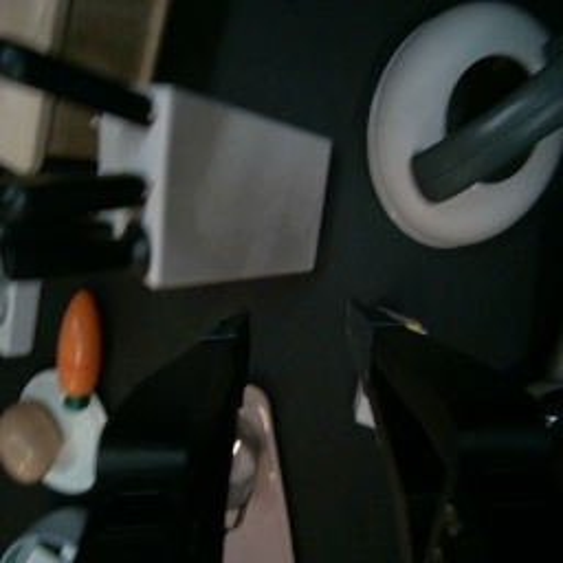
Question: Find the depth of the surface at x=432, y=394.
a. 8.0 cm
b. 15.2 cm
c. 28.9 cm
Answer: a. 8.0 cm

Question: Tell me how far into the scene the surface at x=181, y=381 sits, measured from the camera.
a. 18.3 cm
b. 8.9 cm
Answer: b. 8.9 cm

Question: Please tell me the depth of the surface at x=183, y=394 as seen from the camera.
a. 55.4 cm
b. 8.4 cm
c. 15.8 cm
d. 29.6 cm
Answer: b. 8.4 cm

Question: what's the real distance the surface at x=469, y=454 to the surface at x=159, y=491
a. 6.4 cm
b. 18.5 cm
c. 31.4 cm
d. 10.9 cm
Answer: a. 6.4 cm

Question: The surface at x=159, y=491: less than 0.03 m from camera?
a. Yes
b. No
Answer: b. No

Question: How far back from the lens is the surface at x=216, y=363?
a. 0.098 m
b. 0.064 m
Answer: a. 0.098 m

